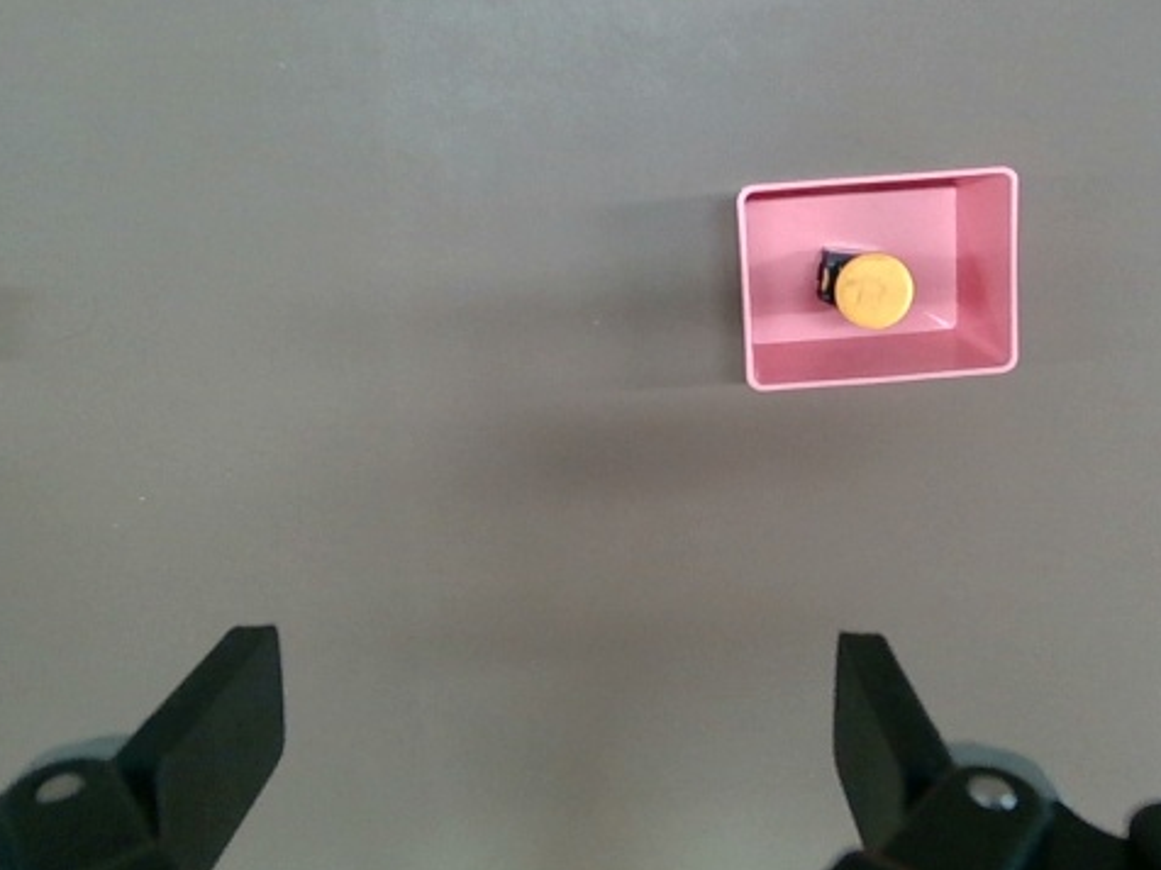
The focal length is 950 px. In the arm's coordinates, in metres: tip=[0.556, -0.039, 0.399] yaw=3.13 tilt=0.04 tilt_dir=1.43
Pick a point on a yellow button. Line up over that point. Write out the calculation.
Yellow button: pixel (876, 286)
Where the gripper would land: (609, 307)
Error right in the picture: about 0.138 m
Error up in the picture: about 0.022 m
Picture right, in the arm's axes = (cos(yaw), sin(yaw)) = (cos(3.13), sin(3.13)) = (-1.000, 0.012)
Picture up, in the arm's axes = (-sin(yaw), cos(yaw)) = (-0.012, -1.000)
Move = error right * picture right + error up * picture up = 0.138 * (-1.000, 0.012) + 0.022 * (-0.012, -1.000) = (-0.138, -0.020) m
Goal = tip + move = (0.556, -0.039) + (-0.138, -0.020) = (0.418, -0.059) m
Length of the move = sqrt((-0.138)^2 + (-0.020)^2) = 0.139 m
Lined up to begin with (within 0.02 m)? 0.139 >= 0.02, so no
